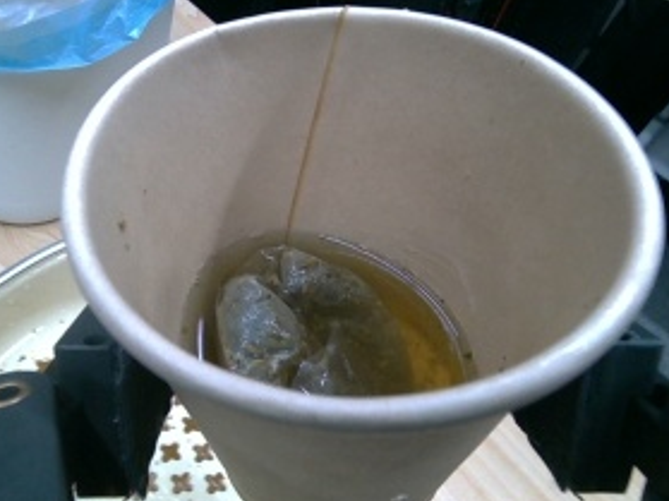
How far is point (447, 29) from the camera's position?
0.089 meters

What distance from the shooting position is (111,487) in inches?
2.85

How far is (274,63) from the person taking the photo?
9.4 centimetres

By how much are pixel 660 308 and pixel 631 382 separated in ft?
6.222

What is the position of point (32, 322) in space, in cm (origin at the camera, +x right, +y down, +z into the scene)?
(-10.6, 2.5, 17.4)

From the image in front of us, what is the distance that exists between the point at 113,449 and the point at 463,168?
3.01 inches

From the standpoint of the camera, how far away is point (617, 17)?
1.486 metres

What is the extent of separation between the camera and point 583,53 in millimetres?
1518

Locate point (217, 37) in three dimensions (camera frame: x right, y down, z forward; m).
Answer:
(-0.020, -0.036, 0.086)

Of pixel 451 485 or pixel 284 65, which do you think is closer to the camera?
pixel 284 65

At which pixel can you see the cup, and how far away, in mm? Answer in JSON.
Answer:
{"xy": [353, 200], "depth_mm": 134}

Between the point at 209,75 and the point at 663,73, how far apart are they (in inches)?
78.10

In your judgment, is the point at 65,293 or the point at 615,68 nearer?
the point at 65,293

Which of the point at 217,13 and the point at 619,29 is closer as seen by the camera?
the point at 619,29

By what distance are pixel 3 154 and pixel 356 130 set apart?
0.886ft

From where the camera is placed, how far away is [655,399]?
0.243ft

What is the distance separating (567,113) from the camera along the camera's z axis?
0.260ft

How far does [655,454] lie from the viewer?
0.071m

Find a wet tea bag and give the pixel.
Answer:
(286,329)
